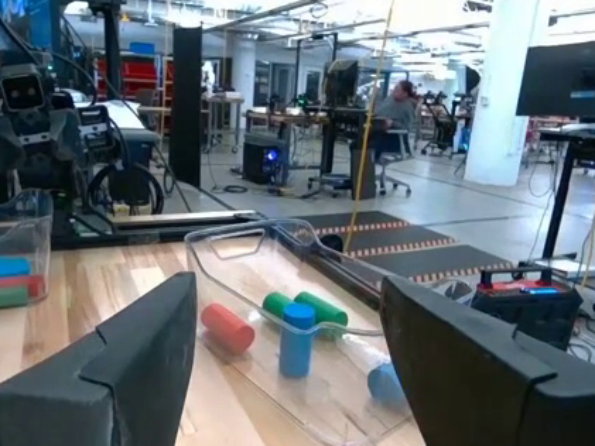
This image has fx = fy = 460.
Does reaching the red cylinder mean moving the hand left or right?
=> left
Advance the TCP 21 inches along its approach direction: would it remain short of the red cylinder?
=> no
The red cylinder relative to the end effector axis, up/down, as seen from the wrist camera? Give it in inches. No need to be exact.
=> down: 9 inches
